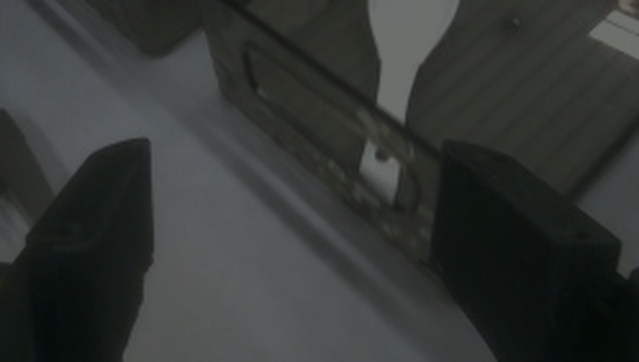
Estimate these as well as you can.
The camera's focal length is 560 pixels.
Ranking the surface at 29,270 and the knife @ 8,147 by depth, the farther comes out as the knife @ 8,147.
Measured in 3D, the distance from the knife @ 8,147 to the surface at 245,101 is 11.4 cm.
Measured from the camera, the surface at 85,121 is 25.9 cm away.
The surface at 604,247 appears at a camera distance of 7.2 cm.
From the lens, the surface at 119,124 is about 25.8 cm away.
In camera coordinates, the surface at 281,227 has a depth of 23.2 cm.
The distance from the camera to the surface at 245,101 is 24.4 cm.
